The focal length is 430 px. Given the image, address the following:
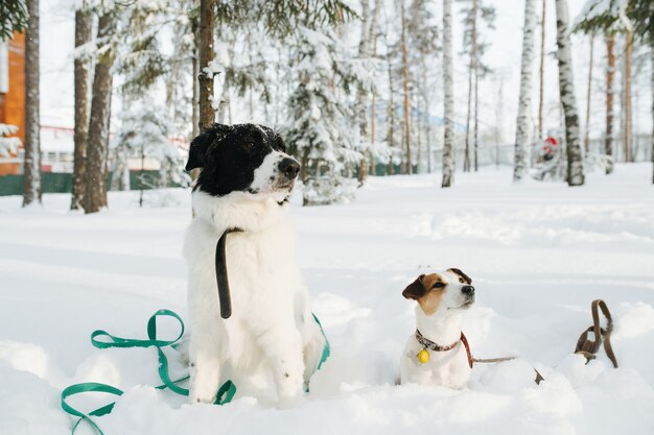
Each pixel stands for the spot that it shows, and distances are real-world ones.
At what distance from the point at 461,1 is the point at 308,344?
31.1 metres

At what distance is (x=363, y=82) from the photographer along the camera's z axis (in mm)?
12227

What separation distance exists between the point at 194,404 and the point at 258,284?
728 millimetres

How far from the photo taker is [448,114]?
16.2 meters

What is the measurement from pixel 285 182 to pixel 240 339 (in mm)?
935

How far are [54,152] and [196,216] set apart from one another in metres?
35.3

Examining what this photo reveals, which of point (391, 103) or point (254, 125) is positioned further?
point (391, 103)

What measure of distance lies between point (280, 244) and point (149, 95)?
1537 centimetres

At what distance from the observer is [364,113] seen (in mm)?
17797

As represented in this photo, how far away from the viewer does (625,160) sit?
28156 millimetres

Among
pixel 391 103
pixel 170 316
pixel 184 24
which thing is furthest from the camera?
pixel 391 103

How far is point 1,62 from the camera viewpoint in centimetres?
2261

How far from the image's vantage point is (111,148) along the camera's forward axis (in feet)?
58.8

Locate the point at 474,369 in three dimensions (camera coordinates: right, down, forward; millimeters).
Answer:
(1096, 1131, 3213)

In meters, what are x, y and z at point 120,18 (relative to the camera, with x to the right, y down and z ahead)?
(-5.23, -5.06, 10.98)

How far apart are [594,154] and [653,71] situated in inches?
498

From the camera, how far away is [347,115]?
1295 centimetres

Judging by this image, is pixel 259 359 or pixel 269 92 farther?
pixel 269 92

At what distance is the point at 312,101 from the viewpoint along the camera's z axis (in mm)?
11648

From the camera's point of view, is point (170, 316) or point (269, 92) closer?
point (170, 316)

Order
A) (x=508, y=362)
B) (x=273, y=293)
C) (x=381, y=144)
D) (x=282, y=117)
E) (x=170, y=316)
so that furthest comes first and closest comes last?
(x=381, y=144) → (x=282, y=117) → (x=170, y=316) → (x=508, y=362) → (x=273, y=293)

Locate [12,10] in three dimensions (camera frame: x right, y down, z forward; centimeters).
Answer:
(-305, -200, 420)

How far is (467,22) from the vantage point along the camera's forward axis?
29.7 metres
